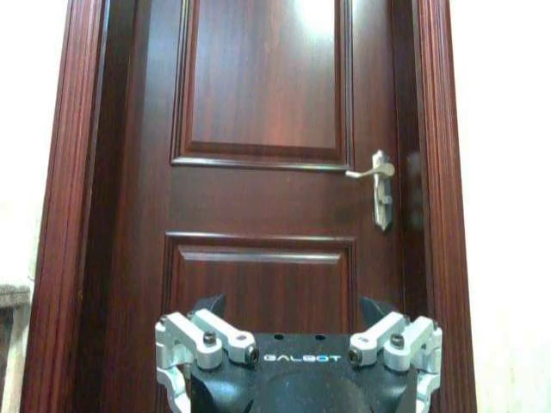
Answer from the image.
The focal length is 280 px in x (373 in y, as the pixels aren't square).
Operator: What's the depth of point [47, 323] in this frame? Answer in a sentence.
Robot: Judging by eye, point [47, 323] is 50.1 cm from the camera.
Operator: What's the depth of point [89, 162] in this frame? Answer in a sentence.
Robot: Judging by eye, point [89, 162] is 55.0 cm from the camera.
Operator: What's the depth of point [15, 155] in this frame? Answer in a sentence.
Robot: Judging by eye, point [15, 155] is 60.3 cm from the camera.
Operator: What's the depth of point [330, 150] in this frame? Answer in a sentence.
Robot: Judging by eye, point [330, 150] is 70.0 cm from the camera.
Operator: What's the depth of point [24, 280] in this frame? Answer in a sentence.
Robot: Judging by eye, point [24, 280] is 49.3 cm from the camera.
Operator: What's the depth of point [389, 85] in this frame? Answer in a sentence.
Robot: Judging by eye, point [389, 85] is 73.2 cm from the camera.
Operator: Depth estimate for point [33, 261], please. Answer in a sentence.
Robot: Relative to the camera, point [33, 261] sits at a depth of 51.6 cm.
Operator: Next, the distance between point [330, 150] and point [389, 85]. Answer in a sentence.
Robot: Point [330, 150] and point [389, 85] are 21.2 cm apart.
